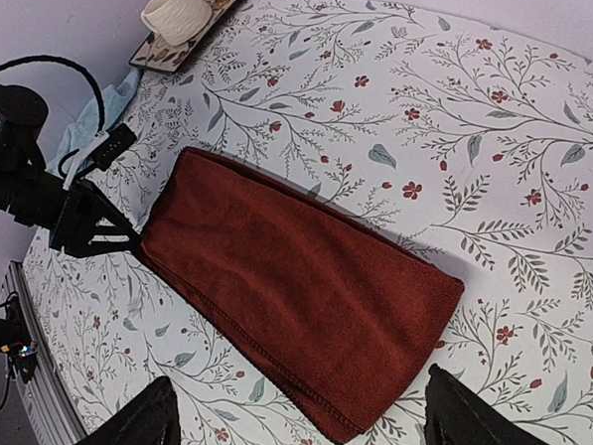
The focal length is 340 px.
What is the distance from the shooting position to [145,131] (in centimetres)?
48.7

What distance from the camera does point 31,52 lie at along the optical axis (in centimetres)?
46.2

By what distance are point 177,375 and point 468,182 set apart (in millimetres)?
339

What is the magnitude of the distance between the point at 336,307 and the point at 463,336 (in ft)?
0.340

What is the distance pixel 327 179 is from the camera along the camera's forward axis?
31.9 cm

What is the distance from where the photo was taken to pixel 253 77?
41.6cm

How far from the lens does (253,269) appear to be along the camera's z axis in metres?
0.305

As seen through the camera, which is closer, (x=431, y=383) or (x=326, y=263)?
(x=431, y=383)

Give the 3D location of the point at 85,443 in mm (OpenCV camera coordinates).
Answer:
(-47, 49, 54)

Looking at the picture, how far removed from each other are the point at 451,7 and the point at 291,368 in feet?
1.376

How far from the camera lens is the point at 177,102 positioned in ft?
1.556

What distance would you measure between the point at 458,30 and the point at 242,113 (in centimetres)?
27.7

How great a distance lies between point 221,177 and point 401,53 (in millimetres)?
244

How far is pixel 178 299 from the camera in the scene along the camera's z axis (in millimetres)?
348

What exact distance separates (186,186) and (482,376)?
1.153 ft

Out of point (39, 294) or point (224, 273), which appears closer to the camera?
point (224, 273)

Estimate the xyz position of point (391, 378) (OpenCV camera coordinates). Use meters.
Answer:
(0.070, 0.115, 0.224)

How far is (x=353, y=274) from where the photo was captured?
0.265 metres

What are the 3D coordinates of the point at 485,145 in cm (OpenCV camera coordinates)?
(16.7, -6.8, 26.3)

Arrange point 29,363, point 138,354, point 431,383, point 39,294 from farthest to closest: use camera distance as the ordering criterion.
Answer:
point 39,294, point 29,363, point 138,354, point 431,383

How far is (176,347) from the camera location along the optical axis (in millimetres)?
330

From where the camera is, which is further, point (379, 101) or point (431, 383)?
point (379, 101)

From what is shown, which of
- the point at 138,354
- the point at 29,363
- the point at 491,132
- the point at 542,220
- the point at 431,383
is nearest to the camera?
the point at 431,383
